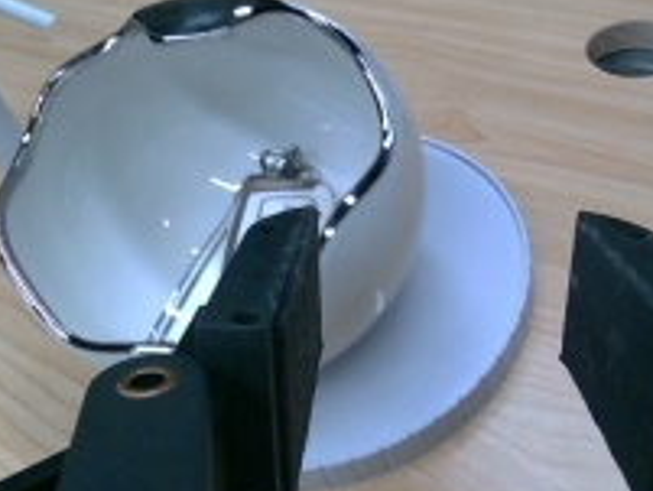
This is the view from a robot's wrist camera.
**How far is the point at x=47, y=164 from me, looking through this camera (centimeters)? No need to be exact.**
Roughly 25 cm from the viewpoint.

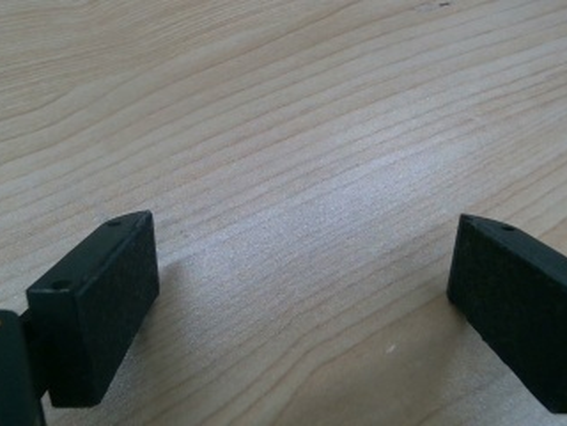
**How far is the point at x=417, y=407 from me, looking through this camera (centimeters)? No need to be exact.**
Roughly 9 cm from the viewpoint.

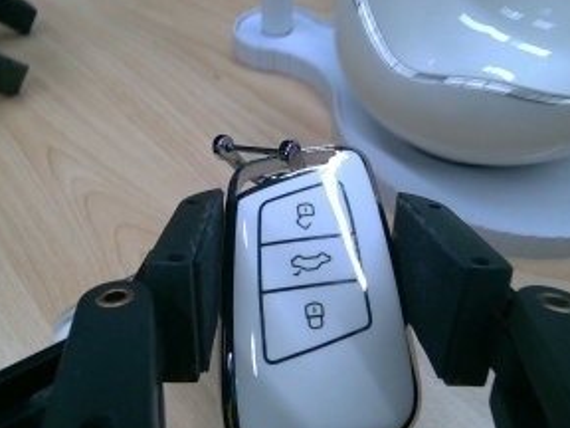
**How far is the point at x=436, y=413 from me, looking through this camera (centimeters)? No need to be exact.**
Roughly 15 cm from the viewpoint.

